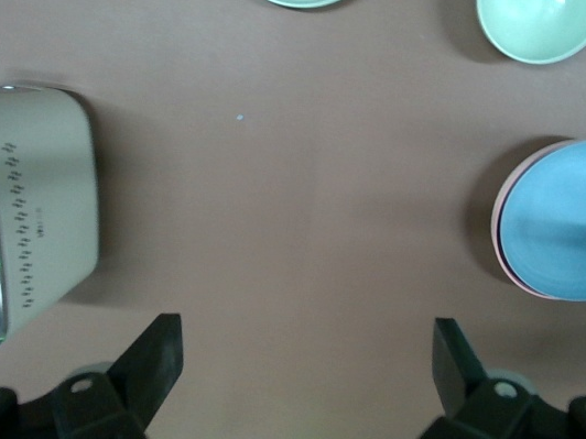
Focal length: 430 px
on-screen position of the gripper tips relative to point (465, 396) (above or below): above
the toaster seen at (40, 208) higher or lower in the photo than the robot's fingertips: higher
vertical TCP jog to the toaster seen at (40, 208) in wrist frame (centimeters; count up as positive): +1.1
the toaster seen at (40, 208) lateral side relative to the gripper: left
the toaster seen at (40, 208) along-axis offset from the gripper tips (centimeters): 26.0
